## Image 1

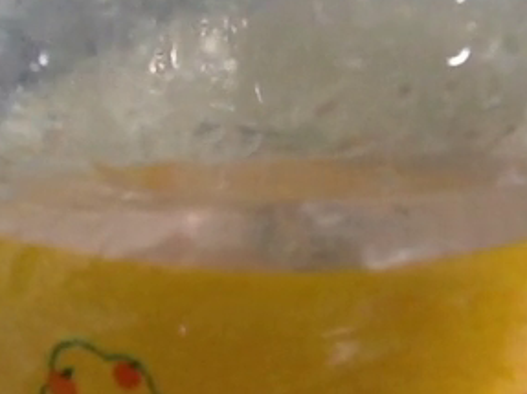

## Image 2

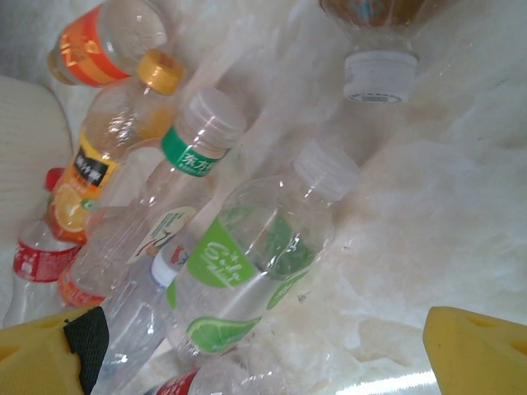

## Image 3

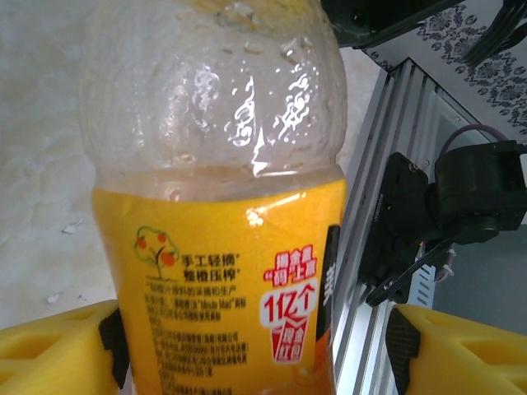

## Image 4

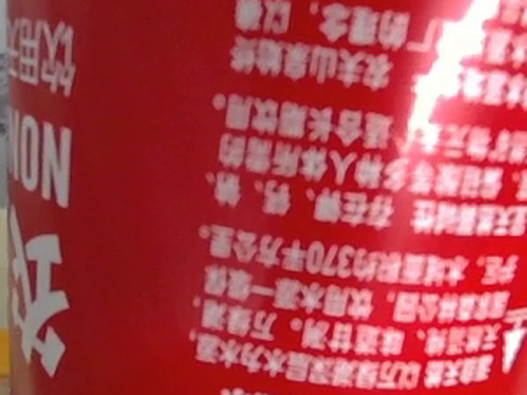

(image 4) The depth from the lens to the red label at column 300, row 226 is 4.5 centimetres.
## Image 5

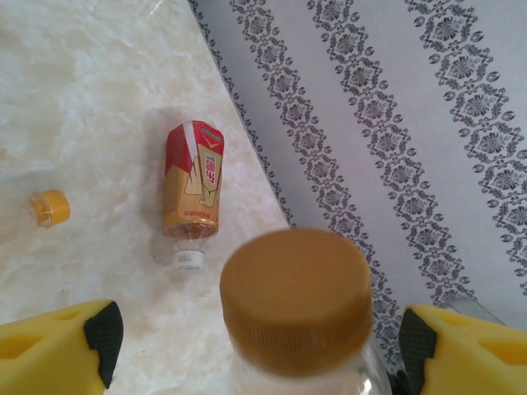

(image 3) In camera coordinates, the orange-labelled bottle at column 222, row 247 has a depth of 5.8 centimetres.
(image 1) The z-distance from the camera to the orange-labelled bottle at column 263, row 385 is 4.9 centimetres.
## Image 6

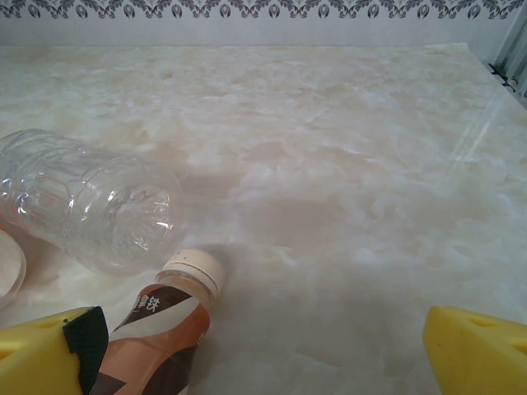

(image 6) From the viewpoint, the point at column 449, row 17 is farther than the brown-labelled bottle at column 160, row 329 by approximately 25.4 centimetres.
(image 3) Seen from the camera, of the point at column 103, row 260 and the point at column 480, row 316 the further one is the point at column 480, row 316.
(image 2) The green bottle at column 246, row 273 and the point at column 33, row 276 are 31.2 centimetres apart.
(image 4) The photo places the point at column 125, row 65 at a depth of 4.6 centimetres.
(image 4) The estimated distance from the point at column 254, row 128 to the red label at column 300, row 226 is 0.7 centimetres.
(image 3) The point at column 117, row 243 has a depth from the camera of 6.2 centimetres.
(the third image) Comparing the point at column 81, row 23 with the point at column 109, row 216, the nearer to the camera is the point at column 109, row 216.
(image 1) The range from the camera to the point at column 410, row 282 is 5.0 centimetres.
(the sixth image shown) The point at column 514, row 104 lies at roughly 32.1 centimetres from the camera.
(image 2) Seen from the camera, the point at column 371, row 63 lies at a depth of 13.4 centimetres.
